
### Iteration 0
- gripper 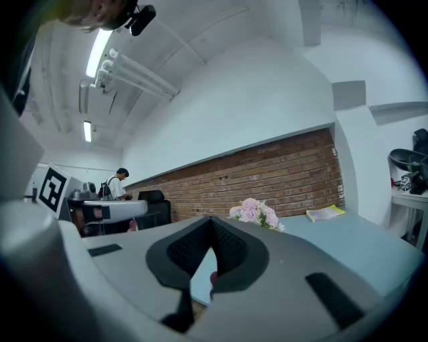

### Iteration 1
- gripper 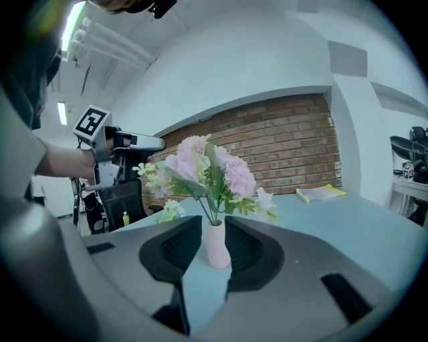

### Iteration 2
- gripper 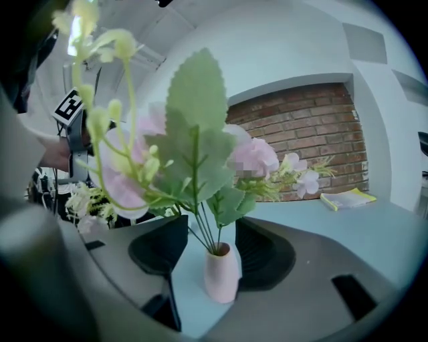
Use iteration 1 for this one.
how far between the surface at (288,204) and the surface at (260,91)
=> 67.8 cm
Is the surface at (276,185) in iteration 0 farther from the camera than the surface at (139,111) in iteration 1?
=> Nope
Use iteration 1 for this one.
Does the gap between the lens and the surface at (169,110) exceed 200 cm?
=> Nope
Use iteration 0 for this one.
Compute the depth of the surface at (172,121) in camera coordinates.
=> 151.3 cm
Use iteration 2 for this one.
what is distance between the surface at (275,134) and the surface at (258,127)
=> 11.8 cm
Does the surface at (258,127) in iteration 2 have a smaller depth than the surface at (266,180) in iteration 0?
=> Yep
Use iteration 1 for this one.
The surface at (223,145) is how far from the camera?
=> 76.9 cm
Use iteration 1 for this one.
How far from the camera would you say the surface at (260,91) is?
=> 50.0 cm
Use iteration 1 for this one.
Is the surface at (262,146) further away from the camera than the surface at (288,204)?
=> Yep
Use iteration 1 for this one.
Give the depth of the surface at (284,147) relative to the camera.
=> 58.4 cm
